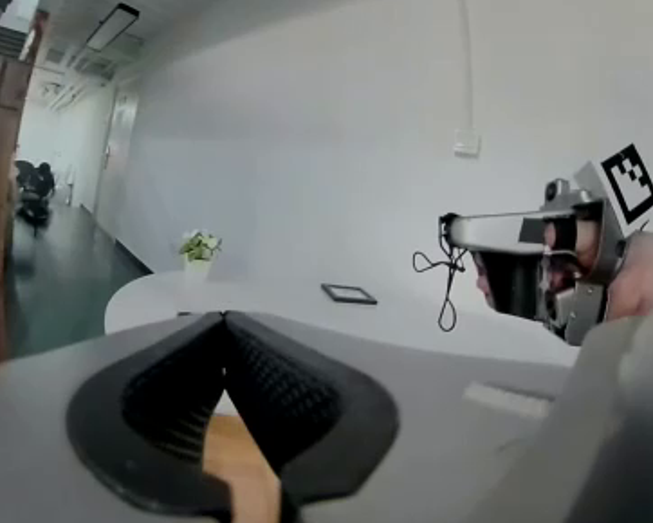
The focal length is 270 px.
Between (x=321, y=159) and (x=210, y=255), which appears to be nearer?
(x=210, y=255)

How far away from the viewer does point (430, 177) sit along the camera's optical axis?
1063 millimetres

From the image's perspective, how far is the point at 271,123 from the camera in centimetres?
136.3

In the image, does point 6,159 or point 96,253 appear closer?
point 6,159

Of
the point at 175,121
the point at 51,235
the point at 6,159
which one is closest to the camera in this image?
the point at 6,159

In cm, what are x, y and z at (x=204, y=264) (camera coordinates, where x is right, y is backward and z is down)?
(-32.4, -70.4, 1.9)

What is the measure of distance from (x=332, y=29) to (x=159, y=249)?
2.069 meters

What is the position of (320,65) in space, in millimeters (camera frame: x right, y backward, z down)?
(31, -1180, -971)

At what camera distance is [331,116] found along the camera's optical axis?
120.4cm

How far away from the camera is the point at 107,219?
2664mm

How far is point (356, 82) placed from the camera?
112.0 cm

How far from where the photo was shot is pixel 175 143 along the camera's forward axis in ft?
5.946

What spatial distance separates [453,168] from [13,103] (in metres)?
1.493

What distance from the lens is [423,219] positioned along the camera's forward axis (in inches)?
43.22

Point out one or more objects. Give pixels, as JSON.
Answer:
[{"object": "thin dark cable", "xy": [448, 309]}]

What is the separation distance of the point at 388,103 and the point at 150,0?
2379 mm

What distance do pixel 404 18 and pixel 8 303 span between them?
2756 mm

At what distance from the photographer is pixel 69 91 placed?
2.491 meters
